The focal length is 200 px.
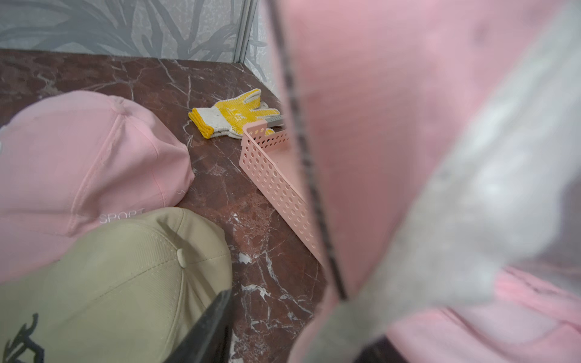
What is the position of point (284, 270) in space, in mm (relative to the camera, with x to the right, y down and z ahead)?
(1, 127, 317)

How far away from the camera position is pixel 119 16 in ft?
1.619

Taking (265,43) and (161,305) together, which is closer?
(161,305)

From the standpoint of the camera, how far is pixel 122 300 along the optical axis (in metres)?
0.147

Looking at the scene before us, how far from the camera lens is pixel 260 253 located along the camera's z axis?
32.0 cm

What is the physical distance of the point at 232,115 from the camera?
486 millimetres

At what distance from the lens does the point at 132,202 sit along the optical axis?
24.3 cm

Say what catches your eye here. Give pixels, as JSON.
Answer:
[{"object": "cap", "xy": [392, 125]}]

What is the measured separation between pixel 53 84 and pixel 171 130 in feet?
0.685

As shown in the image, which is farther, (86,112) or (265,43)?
(265,43)

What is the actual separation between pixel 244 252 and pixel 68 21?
0.613 metres

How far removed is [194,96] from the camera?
0.500 m

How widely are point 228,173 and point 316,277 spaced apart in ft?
0.770

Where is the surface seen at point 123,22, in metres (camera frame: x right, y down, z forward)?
(-0.398, -0.372, 0.505)

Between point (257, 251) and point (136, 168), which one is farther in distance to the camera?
point (257, 251)

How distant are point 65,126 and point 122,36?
481mm

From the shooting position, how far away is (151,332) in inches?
5.86

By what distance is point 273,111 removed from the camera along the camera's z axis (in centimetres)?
56.9
